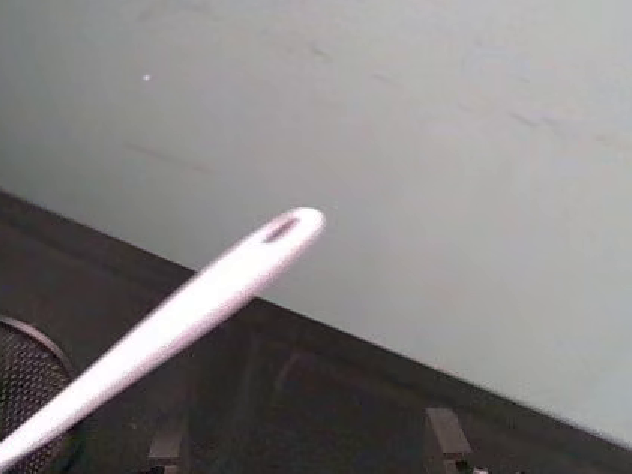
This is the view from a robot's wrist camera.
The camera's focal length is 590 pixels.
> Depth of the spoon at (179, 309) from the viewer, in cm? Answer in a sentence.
Looking through the camera, the spoon at (179, 309) is about 15.5 cm away.
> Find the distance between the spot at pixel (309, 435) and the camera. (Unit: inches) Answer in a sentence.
The depth of the spot at pixel (309, 435) is 13.1 in.
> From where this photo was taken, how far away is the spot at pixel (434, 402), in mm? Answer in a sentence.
The z-distance from the camera to the spot at pixel (434, 402) is 387 mm.
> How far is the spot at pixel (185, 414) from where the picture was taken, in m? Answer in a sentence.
The spot at pixel (185, 414) lies at roughly 0.318 m from the camera.
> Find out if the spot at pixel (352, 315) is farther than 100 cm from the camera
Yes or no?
No
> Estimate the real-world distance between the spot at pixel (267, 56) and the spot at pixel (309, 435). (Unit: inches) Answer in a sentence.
The 3D distance between the spot at pixel (267, 56) and the spot at pixel (309, 435) comes to 18.2 in.
